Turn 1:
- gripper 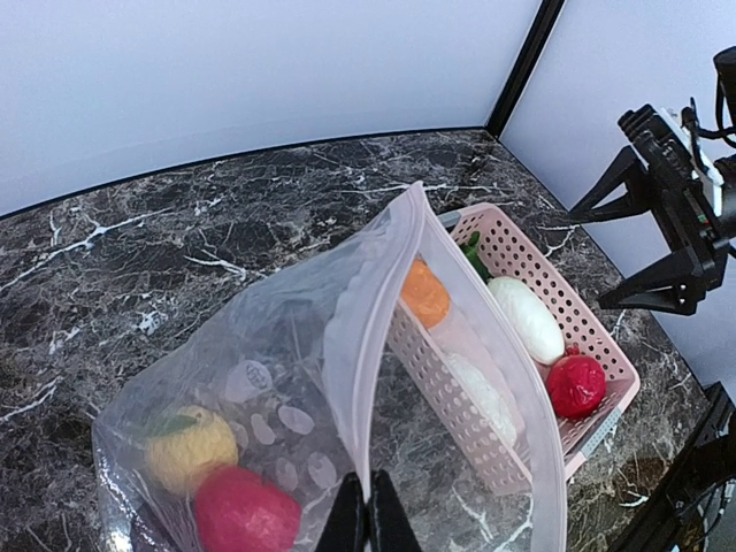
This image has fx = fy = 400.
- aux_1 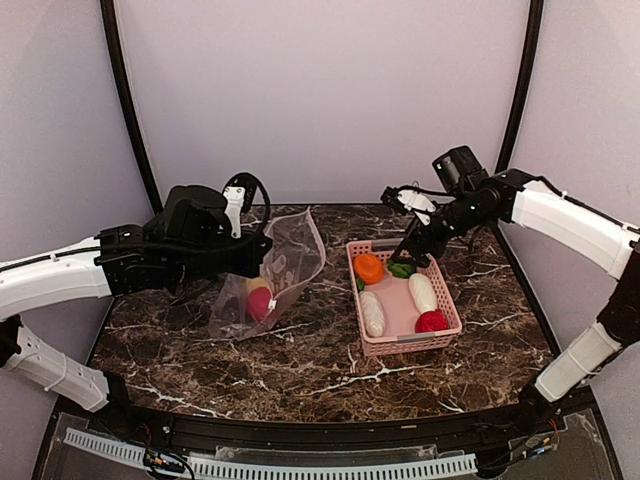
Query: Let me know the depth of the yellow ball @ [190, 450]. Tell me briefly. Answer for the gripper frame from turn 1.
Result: Roughly 24.8 cm from the viewpoint.
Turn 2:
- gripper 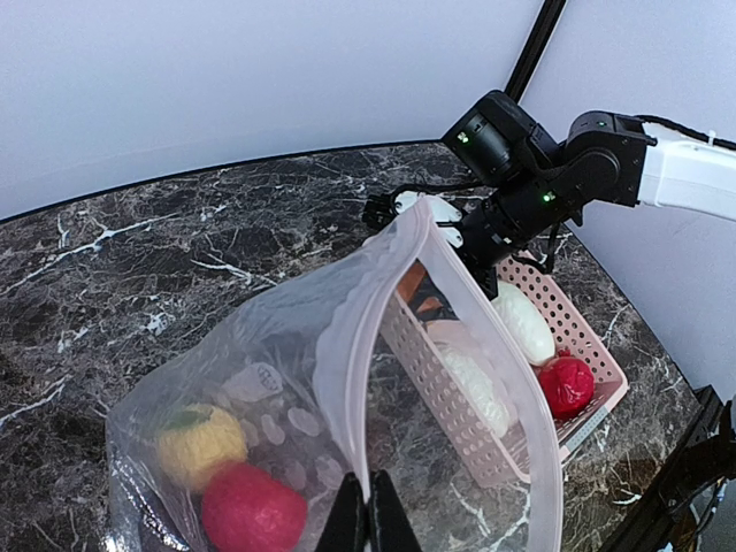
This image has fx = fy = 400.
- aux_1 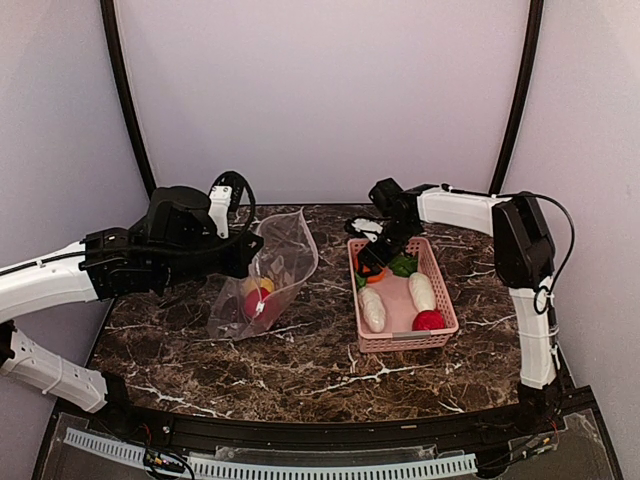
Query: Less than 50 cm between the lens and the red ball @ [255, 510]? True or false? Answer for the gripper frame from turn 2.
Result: True
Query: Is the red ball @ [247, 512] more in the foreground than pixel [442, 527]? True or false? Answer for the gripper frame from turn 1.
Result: True
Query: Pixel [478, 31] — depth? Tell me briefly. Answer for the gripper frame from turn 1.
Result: It's about 60.8 cm away.
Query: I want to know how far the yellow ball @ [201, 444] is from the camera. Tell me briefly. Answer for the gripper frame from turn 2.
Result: Roughly 25.3 cm.
